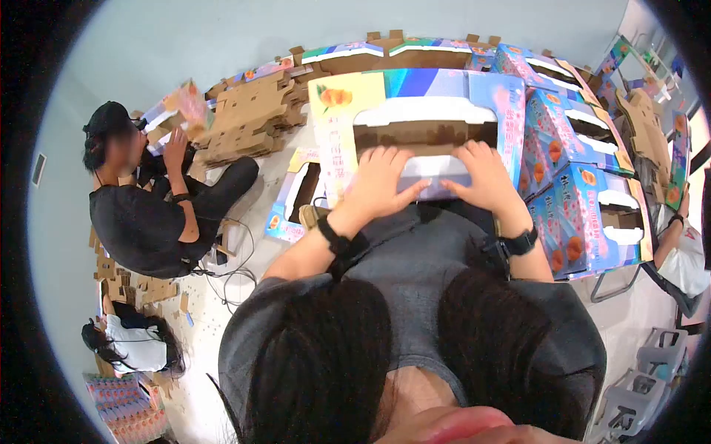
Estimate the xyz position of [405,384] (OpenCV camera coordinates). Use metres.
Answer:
(0.028, 0.144, 0.159)

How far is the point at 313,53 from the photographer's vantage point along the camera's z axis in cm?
103.2

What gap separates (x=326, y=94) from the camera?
1.076 ft

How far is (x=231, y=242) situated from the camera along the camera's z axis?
988 millimetres

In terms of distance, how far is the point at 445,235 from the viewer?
1.376 ft

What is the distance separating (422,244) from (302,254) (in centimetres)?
20.9

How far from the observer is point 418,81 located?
1.051 feet

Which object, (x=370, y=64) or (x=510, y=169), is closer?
(x=510, y=169)

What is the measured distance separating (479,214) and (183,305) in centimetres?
150.9

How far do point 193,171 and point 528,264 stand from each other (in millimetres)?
1716

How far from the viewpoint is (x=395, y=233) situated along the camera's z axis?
456mm

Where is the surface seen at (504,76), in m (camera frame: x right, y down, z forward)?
(0.234, -0.255, 0.294)

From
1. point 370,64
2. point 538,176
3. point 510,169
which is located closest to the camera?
point 510,169

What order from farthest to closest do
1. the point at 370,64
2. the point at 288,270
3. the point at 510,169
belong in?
1. the point at 370,64
2. the point at 510,169
3. the point at 288,270

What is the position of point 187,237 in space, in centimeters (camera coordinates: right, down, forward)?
(-59.5, 5.6, 54.3)

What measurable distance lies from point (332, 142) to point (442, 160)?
7.94 inches

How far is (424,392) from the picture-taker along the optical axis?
15.2 centimetres

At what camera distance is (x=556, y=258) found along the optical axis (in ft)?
1.438

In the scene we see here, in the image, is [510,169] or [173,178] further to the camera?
[173,178]

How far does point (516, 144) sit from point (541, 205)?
28.3 centimetres

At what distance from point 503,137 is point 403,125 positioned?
202 millimetres

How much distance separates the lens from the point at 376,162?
37.1 centimetres

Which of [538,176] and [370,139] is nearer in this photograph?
[370,139]
